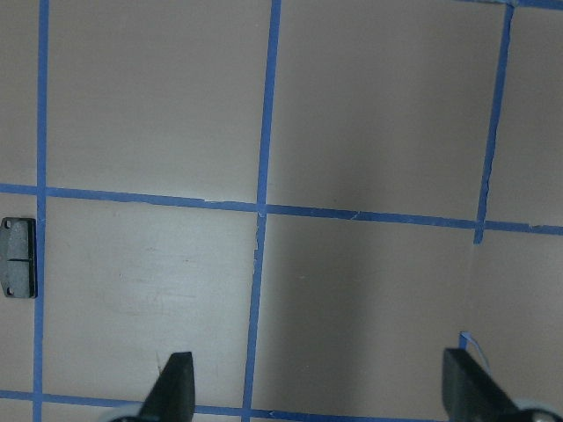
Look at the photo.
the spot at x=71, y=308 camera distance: 18 inches
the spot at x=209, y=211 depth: 18 inches
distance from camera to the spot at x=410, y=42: 17 inches
